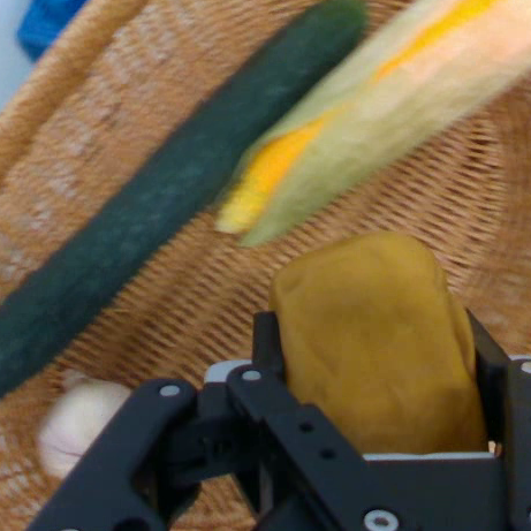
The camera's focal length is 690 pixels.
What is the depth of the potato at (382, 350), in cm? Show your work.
Actual span ≈ 4.6 cm
Opposite edges: (285, 370), (472, 332)
Apparent span = √((472 - 285)² + (370 - 332)²) = 191 px
Distance = focal length · actual span / apparent span = 690 · 4.6 / 191 = 16.6 cm
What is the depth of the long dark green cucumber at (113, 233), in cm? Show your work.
Actual span ≈ 3.1 cm
Opposite edges: (95, 215), (143, 263)
Apparent span = √((143 - 95)² + (263 - 215)²) = 68 px
Distance = focal length · actual span / apparent span = 690 · 3.1 / 68 = 31.5 cm
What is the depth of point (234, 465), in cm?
14.5
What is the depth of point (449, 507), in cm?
10.4
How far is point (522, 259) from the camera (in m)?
0.322
